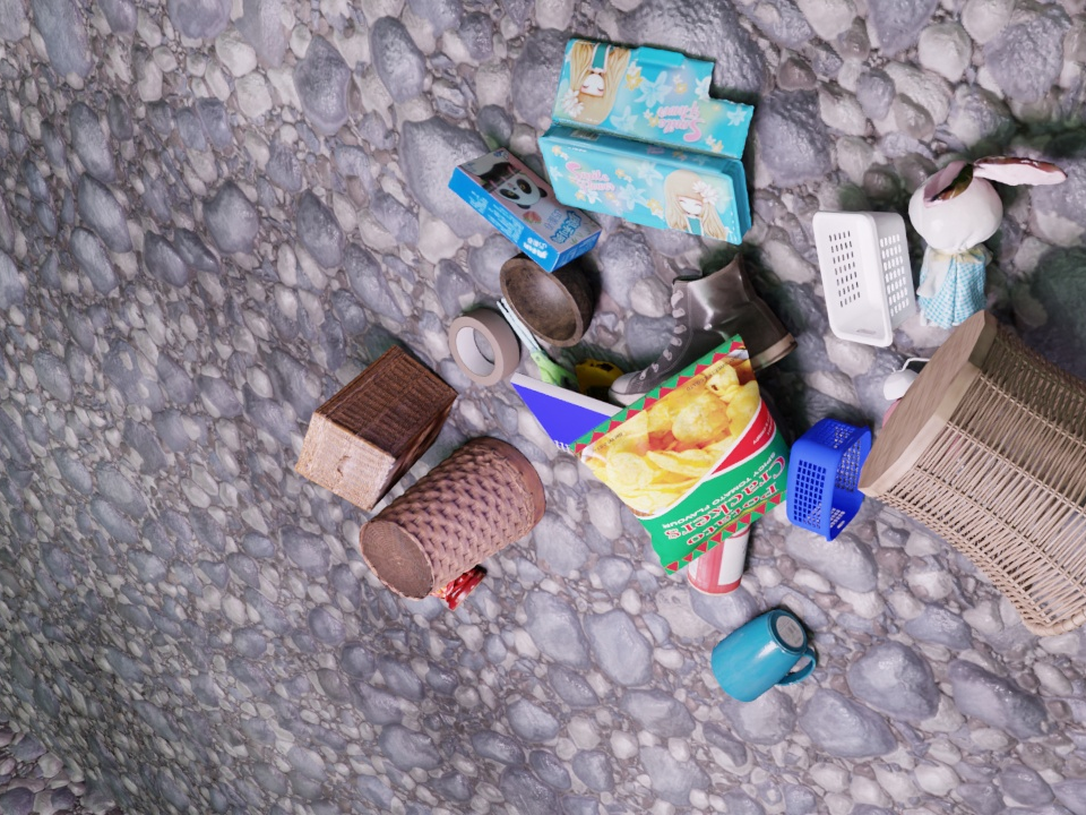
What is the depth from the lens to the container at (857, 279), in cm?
98.7
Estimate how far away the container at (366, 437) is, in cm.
135.2
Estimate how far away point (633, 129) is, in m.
1.02
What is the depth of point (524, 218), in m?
1.13
